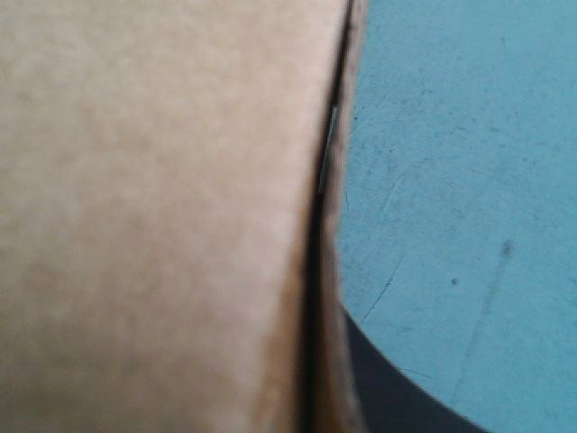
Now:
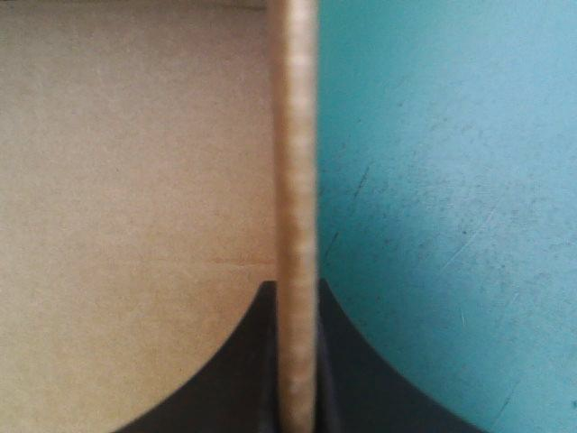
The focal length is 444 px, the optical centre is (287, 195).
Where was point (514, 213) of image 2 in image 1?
[403, 101]
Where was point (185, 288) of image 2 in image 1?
out of view
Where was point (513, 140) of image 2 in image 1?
[406, 36]
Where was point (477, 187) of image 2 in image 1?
[370, 74]
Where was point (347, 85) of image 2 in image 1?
out of view
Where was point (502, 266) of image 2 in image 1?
[390, 150]
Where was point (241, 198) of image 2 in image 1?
out of view
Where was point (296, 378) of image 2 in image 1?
moved
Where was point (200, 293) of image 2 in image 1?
out of view
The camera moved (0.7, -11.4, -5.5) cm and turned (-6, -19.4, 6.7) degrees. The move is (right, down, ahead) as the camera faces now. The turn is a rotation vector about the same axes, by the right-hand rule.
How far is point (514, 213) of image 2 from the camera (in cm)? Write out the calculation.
In image 1: (403, 101)
Lens distortion: small
Without the rotation = (403, 101) rotated by (6, 19.4, -6.7) degrees = (576, 5)
Disparity in y = 5 - 213 = -208 px
Pixels from centre = 5 - 195 = -190 px
Depth = (focal length · move down - pixels from centre · move ahead) / disparity = (444 · (-11.4) - (-190) · (-5.5)) / (-208) = (-5061.6 - 1045) / (-208) = -6106.6 / (-208) = 29.4 cm
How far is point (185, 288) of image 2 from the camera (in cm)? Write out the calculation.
In image 1: out of view, so can't triangulate
Depth by eye ≈ 16.5 cm
